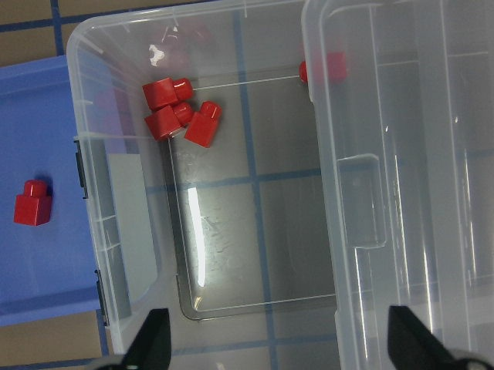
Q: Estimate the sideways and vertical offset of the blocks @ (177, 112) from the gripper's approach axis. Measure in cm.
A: 10.5 cm left; 11.7 cm up
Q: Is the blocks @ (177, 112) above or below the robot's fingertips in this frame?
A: above
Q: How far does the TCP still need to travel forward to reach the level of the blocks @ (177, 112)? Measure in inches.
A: 12.0 in
